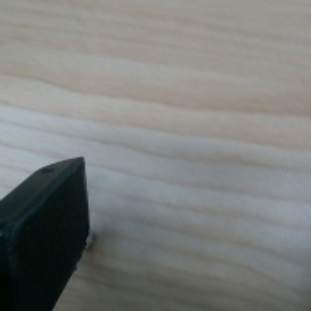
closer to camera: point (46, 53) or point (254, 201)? point (254, 201)
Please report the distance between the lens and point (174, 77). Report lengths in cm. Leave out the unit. 13.6
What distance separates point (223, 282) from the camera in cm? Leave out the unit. 9.7
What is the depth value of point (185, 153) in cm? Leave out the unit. 11.8
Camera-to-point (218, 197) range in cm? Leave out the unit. 11.0
